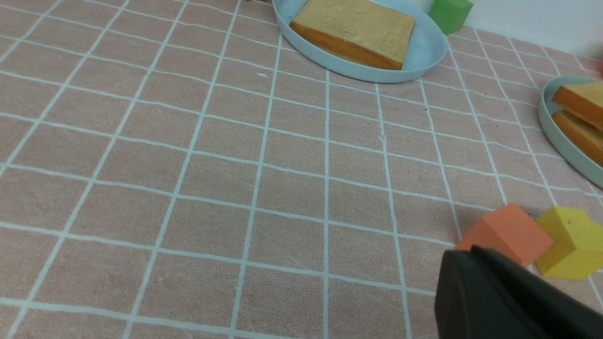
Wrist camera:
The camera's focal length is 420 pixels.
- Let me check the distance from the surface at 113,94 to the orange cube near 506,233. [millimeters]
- 292 millimeters
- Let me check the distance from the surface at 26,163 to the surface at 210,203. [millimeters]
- 112 millimeters
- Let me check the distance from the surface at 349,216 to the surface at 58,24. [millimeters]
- 301 millimeters
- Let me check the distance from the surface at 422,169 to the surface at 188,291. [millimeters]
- 215 millimeters
